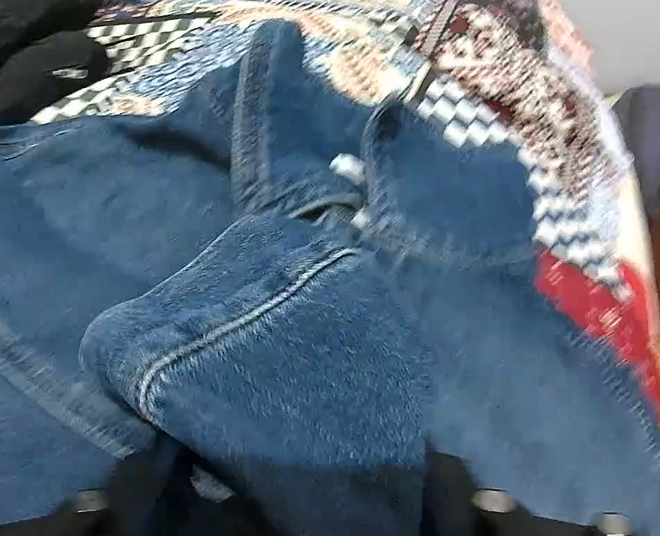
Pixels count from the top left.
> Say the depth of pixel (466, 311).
I'd say 18.9 centimetres.
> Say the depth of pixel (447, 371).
I'd say 16.8 centimetres.
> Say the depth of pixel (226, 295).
I'd say 10.6 centimetres.
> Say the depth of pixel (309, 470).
I'd say 8.7 centimetres.
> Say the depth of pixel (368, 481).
I'd say 8.8 centimetres.
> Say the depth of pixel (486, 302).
I'd say 19.6 centimetres.
